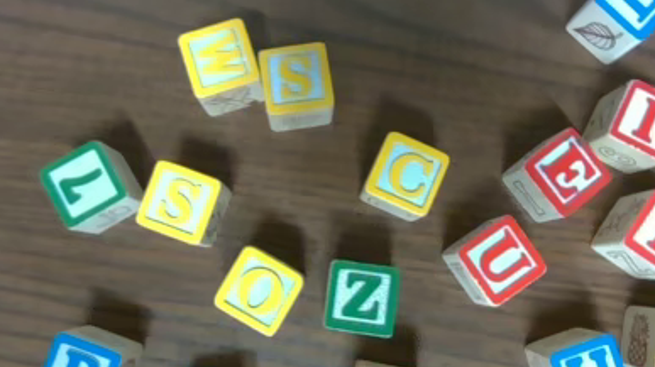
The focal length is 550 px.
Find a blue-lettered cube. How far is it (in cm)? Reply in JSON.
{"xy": [93, 359], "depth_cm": 23.1}
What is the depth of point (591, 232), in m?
0.270
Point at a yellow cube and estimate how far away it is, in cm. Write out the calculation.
Location: (263, 283)
Edge pixels: (241, 322), (276, 260)
Apparent size = √((276 − 241)² + (322 − 260)²) = 71 px
Actual size ≈ 3.0 cm
Distance = focal length × actual size ÷ apparent size = 550 × 3.0 ÷ 71 = 23.2 cm
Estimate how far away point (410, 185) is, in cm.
24.0
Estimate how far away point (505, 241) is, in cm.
23.8
